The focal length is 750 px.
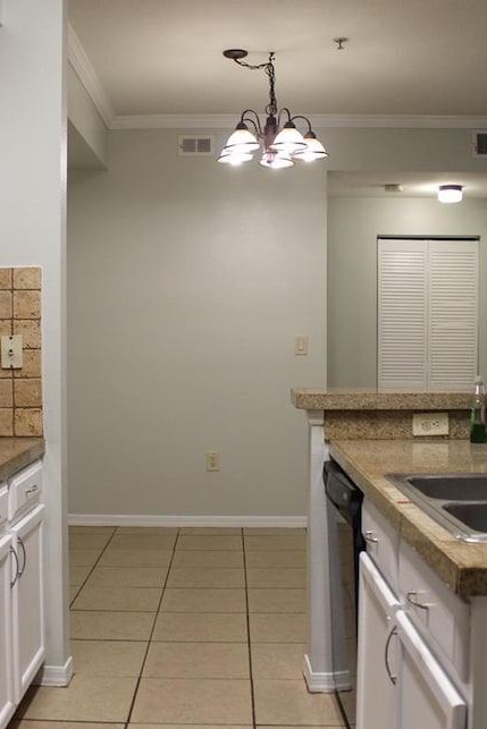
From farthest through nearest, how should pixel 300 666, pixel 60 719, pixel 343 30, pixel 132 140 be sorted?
pixel 132 140
pixel 343 30
pixel 300 666
pixel 60 719

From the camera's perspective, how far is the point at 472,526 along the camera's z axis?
5.77 feet

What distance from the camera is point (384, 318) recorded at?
19.2 ft

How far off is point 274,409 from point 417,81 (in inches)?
82.8

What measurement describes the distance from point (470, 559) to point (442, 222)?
5.13 m

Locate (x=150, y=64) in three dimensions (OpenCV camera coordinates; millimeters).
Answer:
(-478, -1539, 3878)

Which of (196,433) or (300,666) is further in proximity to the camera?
(196,433)

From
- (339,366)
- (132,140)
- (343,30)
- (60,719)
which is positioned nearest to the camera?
(60,719)

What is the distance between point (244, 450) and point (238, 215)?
59.4 inches

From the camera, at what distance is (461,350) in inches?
235

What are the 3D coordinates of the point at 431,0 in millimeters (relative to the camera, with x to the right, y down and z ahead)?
(782, -1516, 3208)

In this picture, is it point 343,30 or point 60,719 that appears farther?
point 343,30

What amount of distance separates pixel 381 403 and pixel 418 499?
95cm

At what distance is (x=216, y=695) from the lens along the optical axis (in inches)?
101

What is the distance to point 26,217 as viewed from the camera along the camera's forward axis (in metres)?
2.59

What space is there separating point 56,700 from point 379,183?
4011 mm

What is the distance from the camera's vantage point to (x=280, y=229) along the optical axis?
15.8ft

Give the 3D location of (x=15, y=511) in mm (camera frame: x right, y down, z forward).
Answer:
(-685, 443, 2226)

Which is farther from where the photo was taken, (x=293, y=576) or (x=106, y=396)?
(x=106, y=396)

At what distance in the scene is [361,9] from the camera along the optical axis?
329 cm

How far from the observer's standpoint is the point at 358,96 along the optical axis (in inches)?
175

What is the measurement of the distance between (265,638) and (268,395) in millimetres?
2027

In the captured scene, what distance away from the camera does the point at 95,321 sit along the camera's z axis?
15.9 feet
